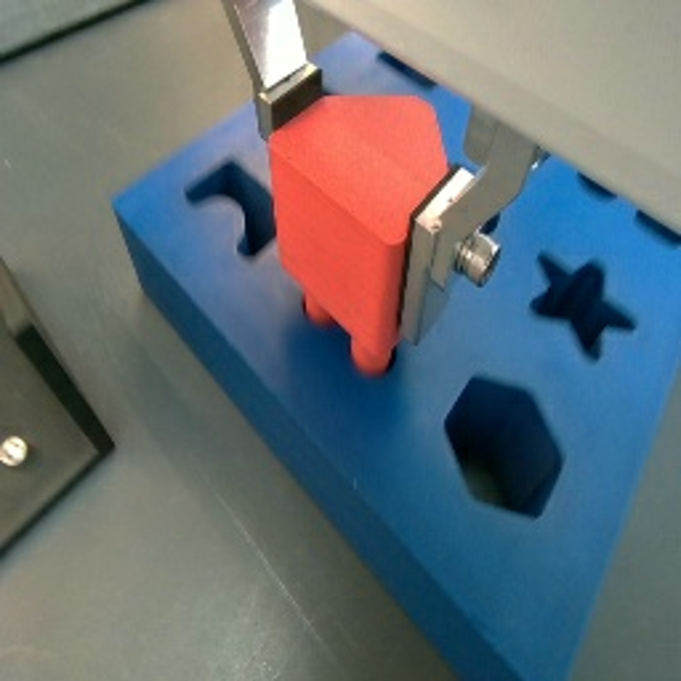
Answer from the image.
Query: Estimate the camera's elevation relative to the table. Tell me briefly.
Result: It's 18.2 cm up.
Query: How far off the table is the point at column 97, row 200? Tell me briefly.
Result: It's 0.0 cm up.
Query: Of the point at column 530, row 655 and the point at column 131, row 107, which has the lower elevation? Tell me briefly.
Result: It's the point at column 131, row 107.
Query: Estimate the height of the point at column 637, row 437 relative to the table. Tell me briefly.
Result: It's 4.9 cm up.
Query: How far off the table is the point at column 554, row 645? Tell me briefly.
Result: It's 4.9 cm up.
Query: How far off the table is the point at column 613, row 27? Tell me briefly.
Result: Its height is 15.7 cm.
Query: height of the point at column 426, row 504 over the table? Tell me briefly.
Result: Its height is 4.9 cm.
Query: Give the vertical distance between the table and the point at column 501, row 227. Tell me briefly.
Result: Its height is 4.9 cm.
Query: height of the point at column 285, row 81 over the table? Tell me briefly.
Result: Its height is 11.0 cm.
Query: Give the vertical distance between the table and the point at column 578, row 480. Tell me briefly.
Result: It's 4.9 cm up.
